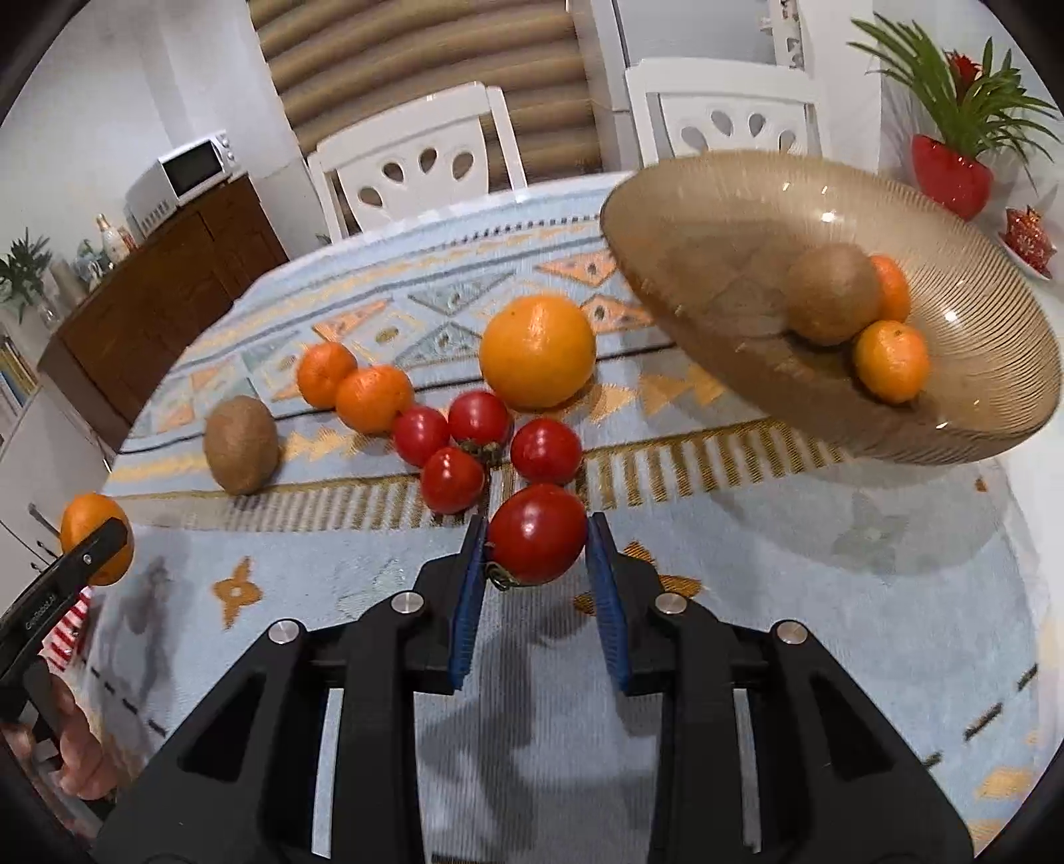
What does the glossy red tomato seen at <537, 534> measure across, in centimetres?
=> 3.0 cm
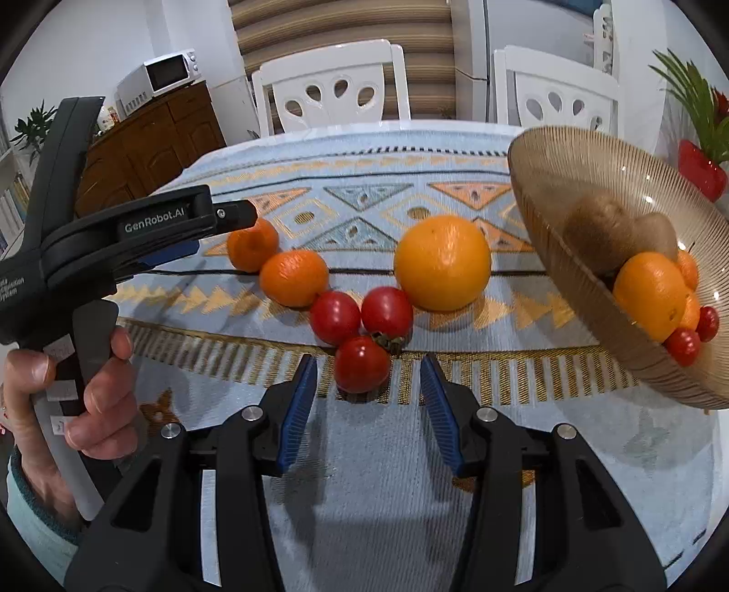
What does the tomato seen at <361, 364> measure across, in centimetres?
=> 2.7 cm
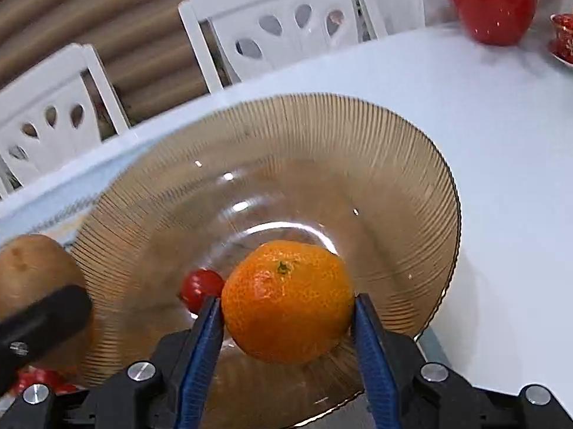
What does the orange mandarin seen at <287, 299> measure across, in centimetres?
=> 4.2 cm
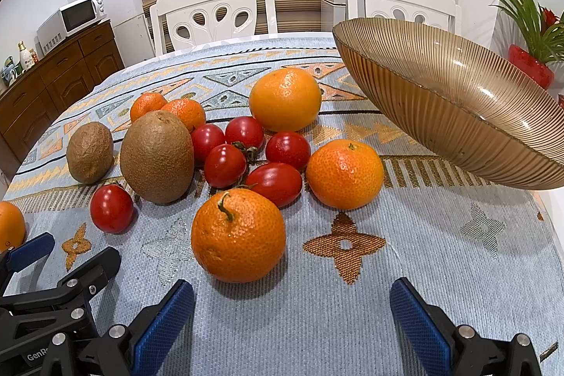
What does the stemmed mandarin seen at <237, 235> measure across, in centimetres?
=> 4.3 cm
